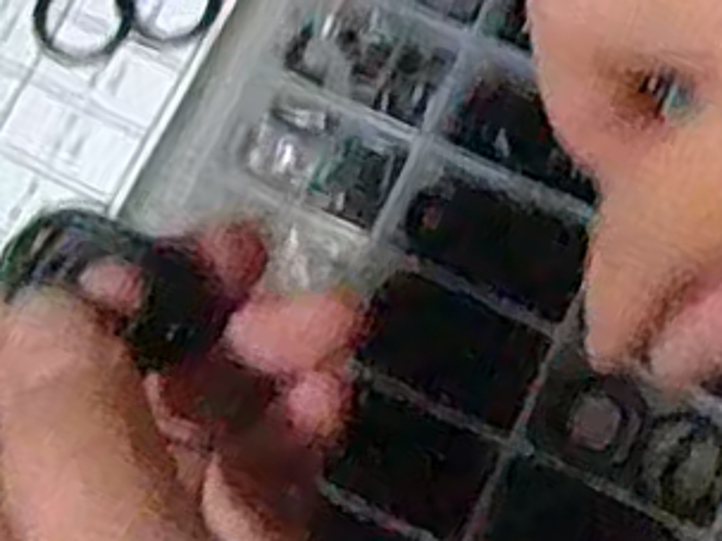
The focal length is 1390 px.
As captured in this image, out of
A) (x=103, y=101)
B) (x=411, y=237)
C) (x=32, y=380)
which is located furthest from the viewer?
(x=103, y=101)

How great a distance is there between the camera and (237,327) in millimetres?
203

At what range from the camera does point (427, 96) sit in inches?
11.22

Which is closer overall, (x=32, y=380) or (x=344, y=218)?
(x=32, y=380)

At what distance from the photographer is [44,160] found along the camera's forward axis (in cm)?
32.7

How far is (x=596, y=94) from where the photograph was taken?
0.215 meters

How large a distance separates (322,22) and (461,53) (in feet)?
0.102

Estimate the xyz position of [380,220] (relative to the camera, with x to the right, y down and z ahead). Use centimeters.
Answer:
(0.4, -1.0, 28.2)

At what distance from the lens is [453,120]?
0.929 ft

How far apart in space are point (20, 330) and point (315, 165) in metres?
0.107

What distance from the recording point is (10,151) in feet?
1.083

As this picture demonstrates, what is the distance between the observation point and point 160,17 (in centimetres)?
32.7

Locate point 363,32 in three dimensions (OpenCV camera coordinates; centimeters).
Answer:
(0.1, -4.9, 29.0)

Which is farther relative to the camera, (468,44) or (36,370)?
(468,44)

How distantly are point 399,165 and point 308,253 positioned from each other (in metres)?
0.026

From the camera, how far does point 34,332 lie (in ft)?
0.622

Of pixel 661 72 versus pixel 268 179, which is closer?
pixel 661 72

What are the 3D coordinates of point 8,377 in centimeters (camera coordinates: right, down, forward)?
(-4.5, 1.4, 18.7)

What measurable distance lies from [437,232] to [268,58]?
0.056 meters

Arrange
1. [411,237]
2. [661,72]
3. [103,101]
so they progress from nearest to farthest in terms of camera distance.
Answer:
[661,72] → [411,237] → [103,101]

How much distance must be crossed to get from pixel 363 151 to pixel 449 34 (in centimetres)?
3.0

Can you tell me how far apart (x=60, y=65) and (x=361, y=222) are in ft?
0.303

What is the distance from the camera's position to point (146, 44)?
32.7 cm
